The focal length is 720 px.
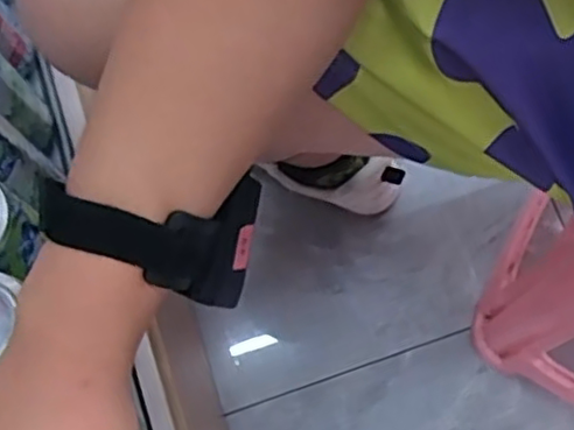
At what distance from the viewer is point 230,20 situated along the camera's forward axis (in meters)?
0.31

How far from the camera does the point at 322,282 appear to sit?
2.898ft

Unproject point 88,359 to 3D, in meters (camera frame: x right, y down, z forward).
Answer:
(-0.087, 0.064, 0.321)

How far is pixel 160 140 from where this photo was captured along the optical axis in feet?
1.04

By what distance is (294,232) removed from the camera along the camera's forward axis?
0.90m

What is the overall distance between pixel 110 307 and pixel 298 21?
148mm

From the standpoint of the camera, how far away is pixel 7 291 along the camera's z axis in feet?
1.36

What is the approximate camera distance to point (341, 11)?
0.33 meters

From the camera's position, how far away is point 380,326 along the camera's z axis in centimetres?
85.7

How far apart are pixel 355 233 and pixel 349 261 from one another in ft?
0.12

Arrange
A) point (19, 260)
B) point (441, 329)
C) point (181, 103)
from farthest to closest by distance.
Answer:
point (441, 329)
point (19, 260)
point (181, 103)

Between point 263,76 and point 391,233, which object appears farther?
point 391,233

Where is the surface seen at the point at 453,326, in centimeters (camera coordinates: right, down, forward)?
(20.2, 13.6, 85.0)

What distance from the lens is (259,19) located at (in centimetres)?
31.4

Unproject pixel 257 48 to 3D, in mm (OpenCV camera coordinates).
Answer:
(-12, -69, 319)

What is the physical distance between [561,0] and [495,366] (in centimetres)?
55.3

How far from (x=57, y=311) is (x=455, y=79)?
23.5 cm

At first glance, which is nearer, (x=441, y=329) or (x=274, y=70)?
(x=274, y=70)

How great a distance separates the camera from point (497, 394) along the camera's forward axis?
81.7cm

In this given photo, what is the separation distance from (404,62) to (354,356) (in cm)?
51.9

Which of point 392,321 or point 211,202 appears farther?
point 392,321

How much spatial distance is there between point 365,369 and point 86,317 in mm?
567

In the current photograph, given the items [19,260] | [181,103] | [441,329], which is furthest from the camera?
[441,329]
